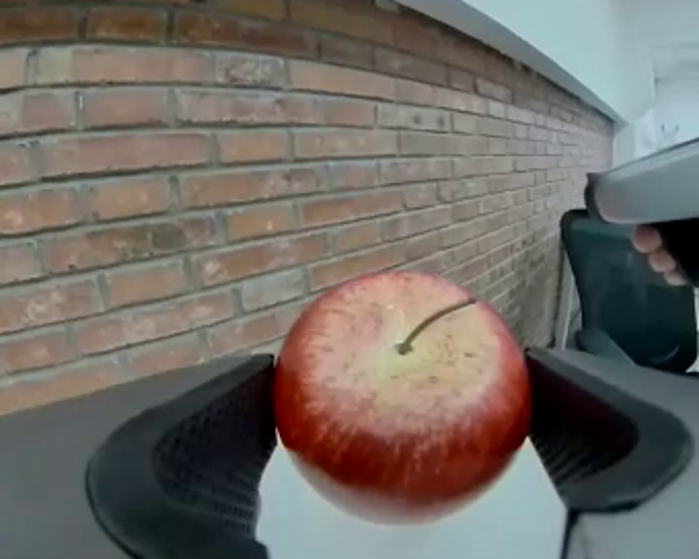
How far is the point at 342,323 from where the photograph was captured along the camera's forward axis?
0.245ft

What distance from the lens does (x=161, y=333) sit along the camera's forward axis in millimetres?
431

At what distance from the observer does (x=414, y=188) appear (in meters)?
0.638

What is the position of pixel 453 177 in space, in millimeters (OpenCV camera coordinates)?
(255, -249, 705)

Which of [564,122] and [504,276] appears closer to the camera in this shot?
[504,276]

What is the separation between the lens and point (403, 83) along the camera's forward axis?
1.793 ft

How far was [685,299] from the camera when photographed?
2.116 feet

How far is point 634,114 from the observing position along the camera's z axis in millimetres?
1696

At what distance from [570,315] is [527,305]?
568 mm

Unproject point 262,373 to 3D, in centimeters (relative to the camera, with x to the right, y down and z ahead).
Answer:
(-2.3, 2.4, 8.1)

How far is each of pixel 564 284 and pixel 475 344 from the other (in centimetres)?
170.6

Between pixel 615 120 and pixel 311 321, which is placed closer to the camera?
pixel 311 321

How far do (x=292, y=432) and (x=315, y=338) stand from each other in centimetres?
2.4

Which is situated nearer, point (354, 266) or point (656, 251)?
point (656, 251)

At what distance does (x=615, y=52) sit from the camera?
4.033 ft

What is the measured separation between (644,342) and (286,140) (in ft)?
3.792

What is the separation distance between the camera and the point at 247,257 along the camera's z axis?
1.566 feet

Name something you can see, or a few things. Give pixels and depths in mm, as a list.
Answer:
- apple [403, 389]: 65 mm
